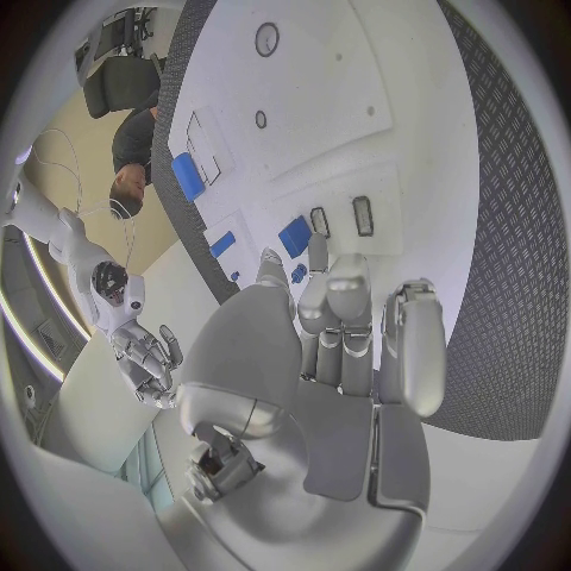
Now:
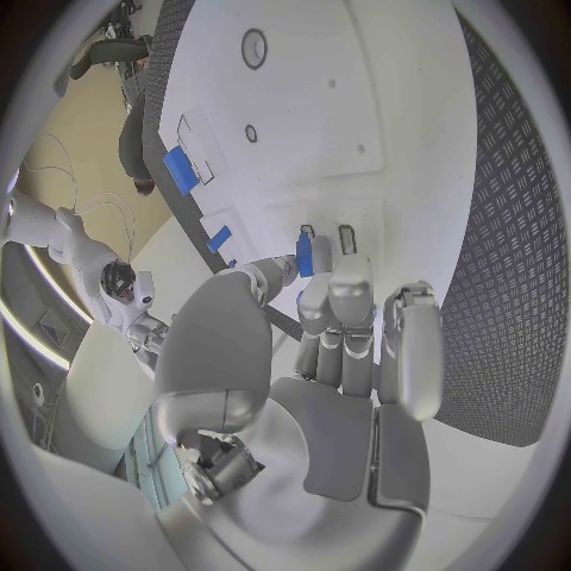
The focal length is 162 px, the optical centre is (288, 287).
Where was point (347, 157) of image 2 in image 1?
[357, 121]
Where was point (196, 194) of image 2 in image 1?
[201, 204]
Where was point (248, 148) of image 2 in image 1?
[256, 135]
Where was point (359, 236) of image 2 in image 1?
[376, 206]
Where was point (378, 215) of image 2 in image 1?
[393, 179]
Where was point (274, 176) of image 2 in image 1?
[282, 159]
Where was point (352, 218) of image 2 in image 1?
[368, 185]
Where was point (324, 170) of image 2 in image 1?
[334, 140]
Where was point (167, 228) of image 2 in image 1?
[171, 254]
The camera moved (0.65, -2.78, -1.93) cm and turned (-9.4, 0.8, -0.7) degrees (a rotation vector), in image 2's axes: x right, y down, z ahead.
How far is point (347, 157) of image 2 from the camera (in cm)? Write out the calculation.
In image 1: (357, 121)
Lens distortion: too large to triangulate
Depth by eye ≈ 7.5 cm
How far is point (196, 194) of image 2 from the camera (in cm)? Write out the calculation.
In image 1: (201, 204)
Lens distortion: too large to triangulate
Depth by eye ≈ 25.5 cm
